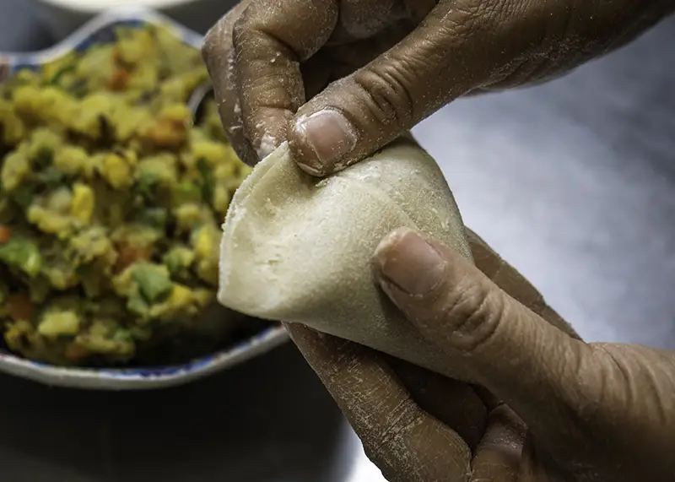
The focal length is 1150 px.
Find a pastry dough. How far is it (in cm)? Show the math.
Pixel: (334, 245)
Endpoints: (220, 257), (463, 230)
Apparent span = √((463 - 220)² + (257 - 230)²) = 244 px
Physical span ≈ 7.2 cm
Distance from the camera = focal length × physical span / apparent span = 1150 × 7.2 / 244 = 33.9 cm
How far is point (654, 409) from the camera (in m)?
0.317
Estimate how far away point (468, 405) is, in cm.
37.9
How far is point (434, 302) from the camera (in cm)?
31.7
